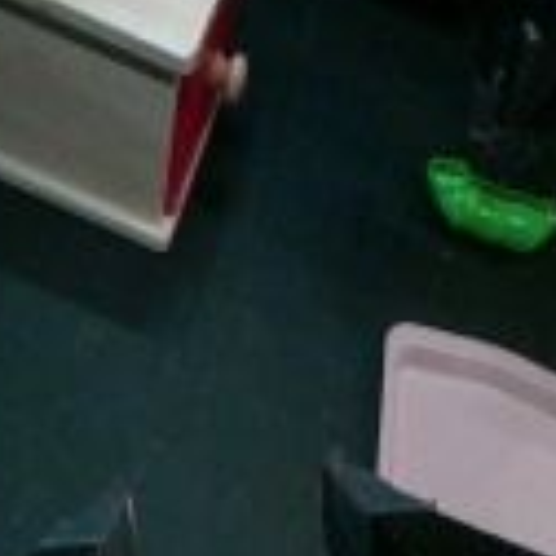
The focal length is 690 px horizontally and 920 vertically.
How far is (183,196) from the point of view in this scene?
0.442 m

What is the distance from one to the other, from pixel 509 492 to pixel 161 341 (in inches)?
8.30

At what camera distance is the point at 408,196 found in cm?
50.5

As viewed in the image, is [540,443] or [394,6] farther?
[394,6]

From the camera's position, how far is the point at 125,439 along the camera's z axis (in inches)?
13.97

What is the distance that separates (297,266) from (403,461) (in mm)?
114

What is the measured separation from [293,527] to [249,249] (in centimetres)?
14.3

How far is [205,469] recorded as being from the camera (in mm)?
358

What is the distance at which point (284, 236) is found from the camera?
0.456 meters

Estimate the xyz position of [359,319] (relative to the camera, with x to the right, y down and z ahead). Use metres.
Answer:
(0.050, 0.020, 0.437)

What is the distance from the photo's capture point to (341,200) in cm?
48.5

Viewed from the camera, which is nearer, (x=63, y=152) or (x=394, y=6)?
(x=63, y=152)

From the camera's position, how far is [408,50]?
59.1cm

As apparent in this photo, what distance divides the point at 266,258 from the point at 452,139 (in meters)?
0.187

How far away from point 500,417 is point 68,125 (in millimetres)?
286

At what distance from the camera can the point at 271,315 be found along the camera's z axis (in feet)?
1.381

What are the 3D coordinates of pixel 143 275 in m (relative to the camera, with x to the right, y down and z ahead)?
(-0.080, -0.001, 0.411)

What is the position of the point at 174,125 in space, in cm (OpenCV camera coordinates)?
(-5.6, -6.1, 38.0)

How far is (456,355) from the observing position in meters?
0.429

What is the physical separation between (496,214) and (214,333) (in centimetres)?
20.8
